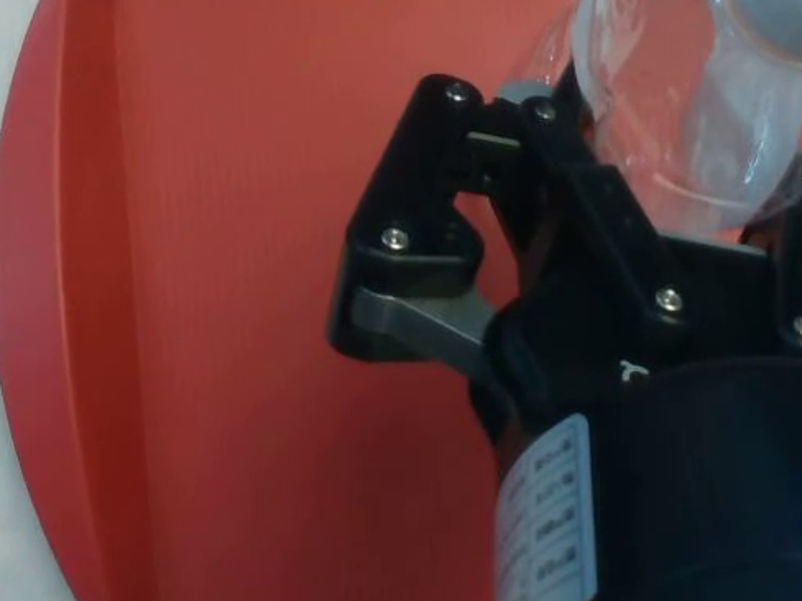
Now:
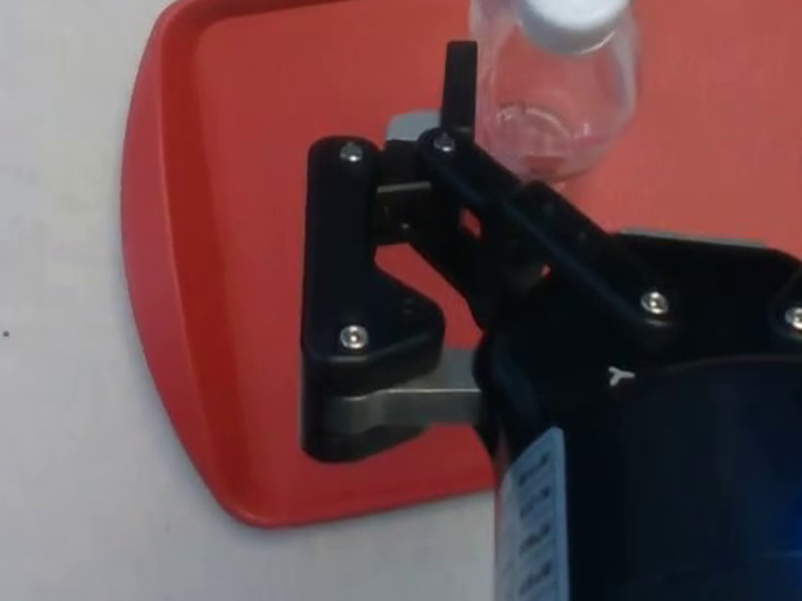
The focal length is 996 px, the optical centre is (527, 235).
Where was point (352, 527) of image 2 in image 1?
out of view
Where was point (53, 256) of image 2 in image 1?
out of view
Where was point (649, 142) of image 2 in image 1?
hidden
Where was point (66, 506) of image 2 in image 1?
out of view
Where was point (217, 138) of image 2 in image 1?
[142, 122]
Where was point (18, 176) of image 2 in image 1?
out of view
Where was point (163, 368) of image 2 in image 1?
[38, 453]
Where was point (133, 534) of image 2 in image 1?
out of view
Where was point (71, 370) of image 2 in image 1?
out of view
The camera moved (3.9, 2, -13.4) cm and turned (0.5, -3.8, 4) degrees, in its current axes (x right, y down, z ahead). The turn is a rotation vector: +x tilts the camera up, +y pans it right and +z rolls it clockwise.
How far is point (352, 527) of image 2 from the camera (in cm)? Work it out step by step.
In image 1: out of view, so can't triangulate
Depth ~ 47.7 cm
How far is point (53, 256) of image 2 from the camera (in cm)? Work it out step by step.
In image 1: out of view, so can't triangulate
Depth ~ 48.9 cm
